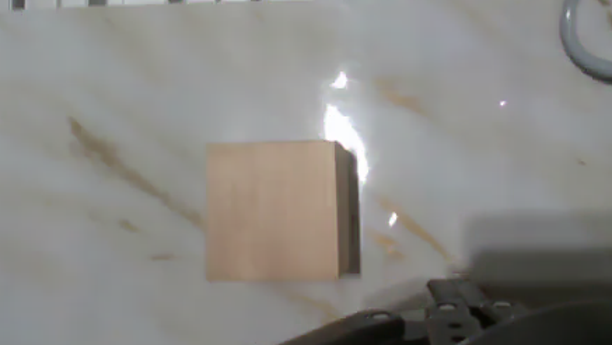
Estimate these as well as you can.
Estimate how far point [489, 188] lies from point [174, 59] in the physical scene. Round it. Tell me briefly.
The vector from point [174, 59] to point [489, 188] has a length of 7 inches.
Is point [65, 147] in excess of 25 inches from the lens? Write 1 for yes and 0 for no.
0
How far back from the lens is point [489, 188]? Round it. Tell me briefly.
Point [489, 188] has a depth from the camera of 12 inches.
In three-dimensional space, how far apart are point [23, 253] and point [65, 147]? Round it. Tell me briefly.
Going straight from point [23, 253] to point [65, 147] covers 2 inches.
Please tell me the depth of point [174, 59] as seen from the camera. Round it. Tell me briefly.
The estimated depth of point [174, 59] from the camera is 13 inches.
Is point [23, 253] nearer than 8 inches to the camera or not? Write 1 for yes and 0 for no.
0
